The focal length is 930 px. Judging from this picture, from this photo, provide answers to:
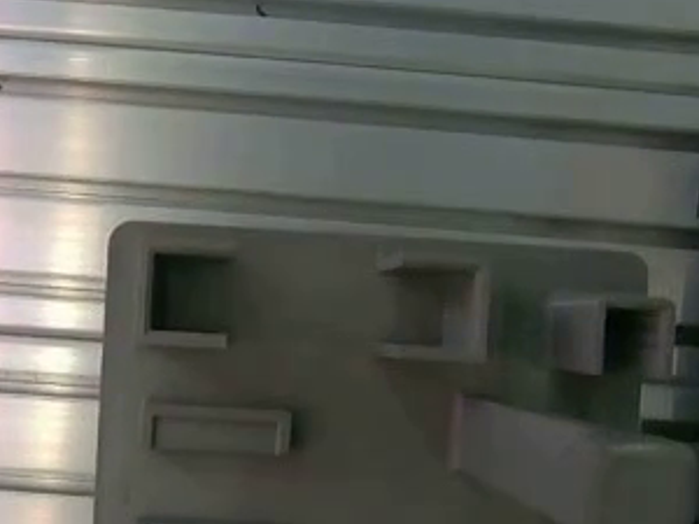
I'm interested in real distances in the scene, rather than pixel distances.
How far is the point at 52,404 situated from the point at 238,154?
125 millimetres

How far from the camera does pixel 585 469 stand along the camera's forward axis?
9.63 inches

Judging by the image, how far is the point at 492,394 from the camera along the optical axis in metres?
0.379

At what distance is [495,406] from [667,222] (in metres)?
0.121

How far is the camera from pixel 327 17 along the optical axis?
382 millimetres

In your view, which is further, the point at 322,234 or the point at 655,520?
the point at 322,234

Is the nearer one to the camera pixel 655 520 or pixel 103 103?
pixel 655 520

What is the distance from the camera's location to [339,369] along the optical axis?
0.369m

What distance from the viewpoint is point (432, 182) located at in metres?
0.385

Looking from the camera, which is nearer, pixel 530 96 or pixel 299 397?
pixel 299 397

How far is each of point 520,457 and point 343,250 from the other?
11.2cm

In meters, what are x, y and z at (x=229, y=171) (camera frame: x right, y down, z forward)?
(-0.048, -0.036, 0.371)

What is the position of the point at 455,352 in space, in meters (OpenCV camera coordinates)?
(0.037, 0.033, 0.337)

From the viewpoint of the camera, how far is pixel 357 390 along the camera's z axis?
1.212 feet

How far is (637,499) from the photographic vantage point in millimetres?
241

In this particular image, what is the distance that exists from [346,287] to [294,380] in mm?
42

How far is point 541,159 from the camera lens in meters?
0.394

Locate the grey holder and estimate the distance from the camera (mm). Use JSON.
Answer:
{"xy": [385, 459], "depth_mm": 371}
